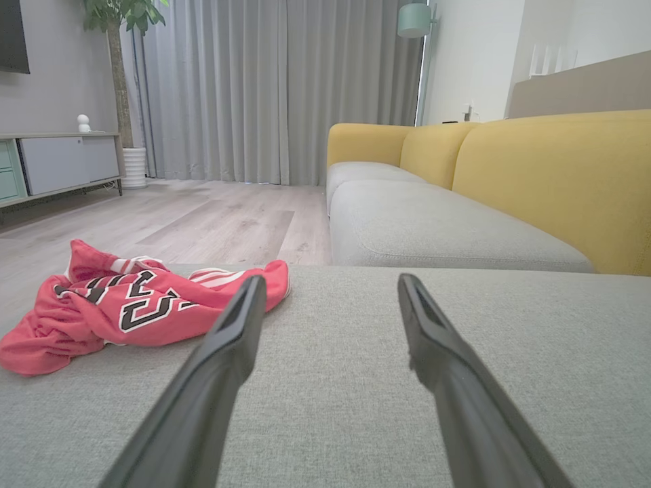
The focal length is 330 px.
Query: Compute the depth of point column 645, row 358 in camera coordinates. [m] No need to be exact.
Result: 0.3 metres
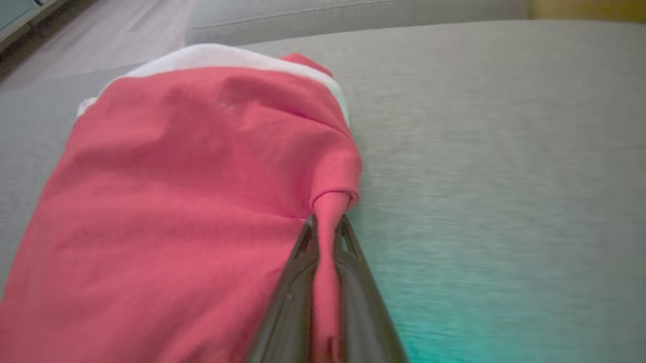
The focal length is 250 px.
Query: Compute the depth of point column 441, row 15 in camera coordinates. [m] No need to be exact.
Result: 0.3 metres
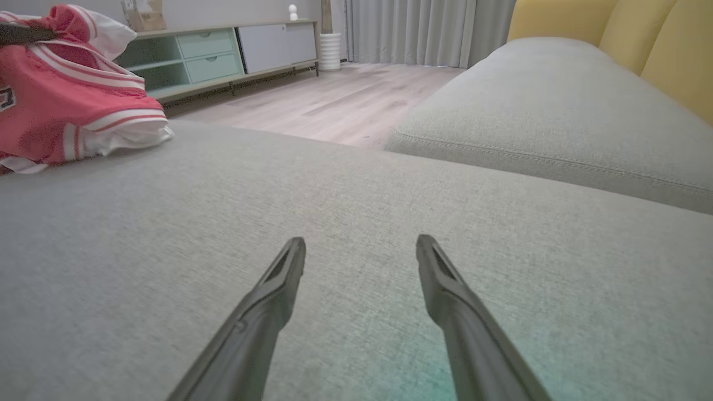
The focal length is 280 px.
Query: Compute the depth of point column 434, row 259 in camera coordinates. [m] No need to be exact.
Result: 0.1 metres
